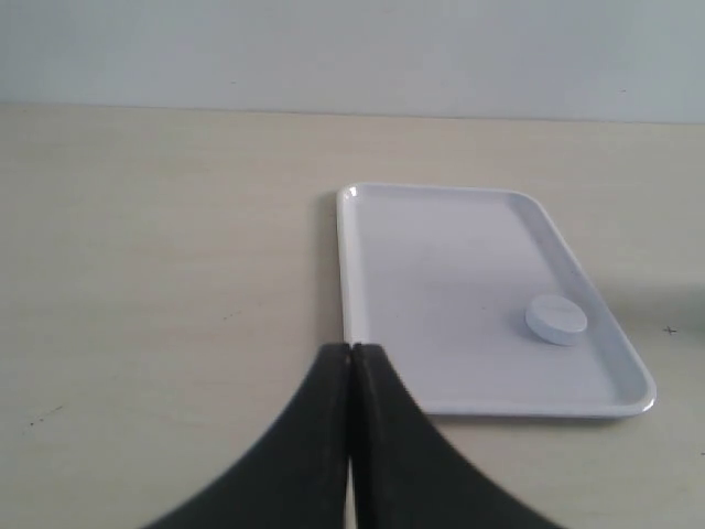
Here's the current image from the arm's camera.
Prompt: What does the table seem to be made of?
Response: The table seems to be made of light wood.

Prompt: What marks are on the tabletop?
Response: A few small dark marks

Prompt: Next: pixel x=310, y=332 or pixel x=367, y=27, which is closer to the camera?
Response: pixel x=310, y=332

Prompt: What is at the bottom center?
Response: Dark gripper fingers

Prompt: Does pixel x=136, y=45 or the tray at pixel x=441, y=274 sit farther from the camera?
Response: pixel x=136, y=45

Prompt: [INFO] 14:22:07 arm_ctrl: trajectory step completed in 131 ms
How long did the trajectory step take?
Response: 131 ms

